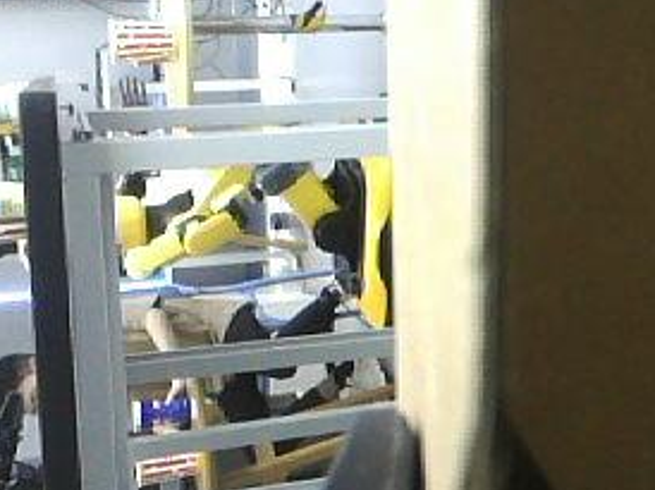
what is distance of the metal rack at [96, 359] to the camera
Looks like 1.85 m.
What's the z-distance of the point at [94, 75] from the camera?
Somewhere near 6.16 m.
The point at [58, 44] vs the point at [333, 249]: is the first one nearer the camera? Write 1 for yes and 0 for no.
0
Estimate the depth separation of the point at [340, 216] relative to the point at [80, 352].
Close to 2.18 m.
